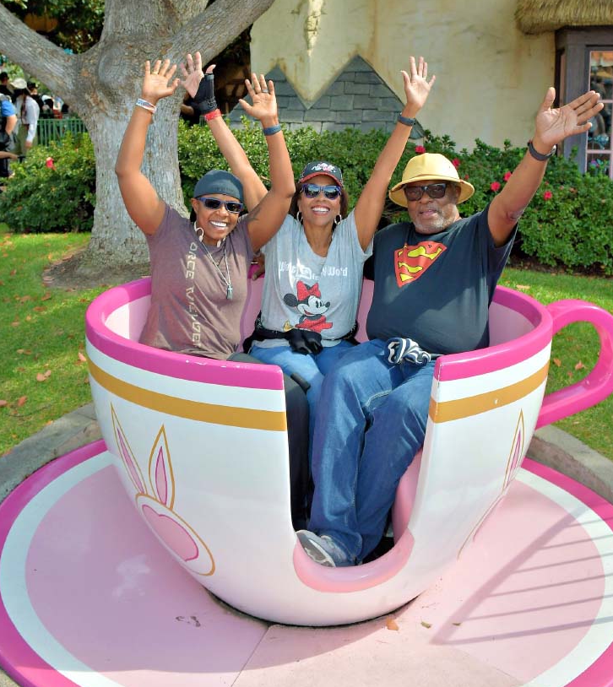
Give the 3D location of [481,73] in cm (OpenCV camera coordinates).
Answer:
(208, -321, 1033)

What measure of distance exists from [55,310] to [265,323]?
10.6 ft

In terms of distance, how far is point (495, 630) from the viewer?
289 centimetres

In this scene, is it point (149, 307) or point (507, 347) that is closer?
point (507, 347)

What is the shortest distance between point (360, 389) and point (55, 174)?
297 inches

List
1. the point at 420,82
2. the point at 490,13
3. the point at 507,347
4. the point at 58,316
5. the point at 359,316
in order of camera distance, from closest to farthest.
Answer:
the point at 507,347 → the point at 420,82 → the point at 359,316 → the point at 58,316 → the point at 490,13

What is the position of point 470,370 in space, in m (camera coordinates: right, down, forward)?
(0.47, 0.08, 2.51)

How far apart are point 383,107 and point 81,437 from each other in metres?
7.09

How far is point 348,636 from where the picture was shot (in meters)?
2.89

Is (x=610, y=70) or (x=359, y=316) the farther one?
(x=610, y=70)

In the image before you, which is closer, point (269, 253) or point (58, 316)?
point (269, 253)

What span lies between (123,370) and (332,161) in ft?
20.0

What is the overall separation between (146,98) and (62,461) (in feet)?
5.77

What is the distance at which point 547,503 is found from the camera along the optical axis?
373 cm

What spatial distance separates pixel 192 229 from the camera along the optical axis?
355 centimetres

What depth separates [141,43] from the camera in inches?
280

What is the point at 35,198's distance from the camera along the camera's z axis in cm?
946

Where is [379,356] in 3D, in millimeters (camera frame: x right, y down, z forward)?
(273, 49, 3259)

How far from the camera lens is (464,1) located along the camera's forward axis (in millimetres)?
10098

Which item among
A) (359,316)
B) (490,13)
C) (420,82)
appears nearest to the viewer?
(420,82)

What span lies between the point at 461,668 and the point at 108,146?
19.0 feet

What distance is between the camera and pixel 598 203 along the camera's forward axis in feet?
24.8

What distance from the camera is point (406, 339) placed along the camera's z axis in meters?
3.28
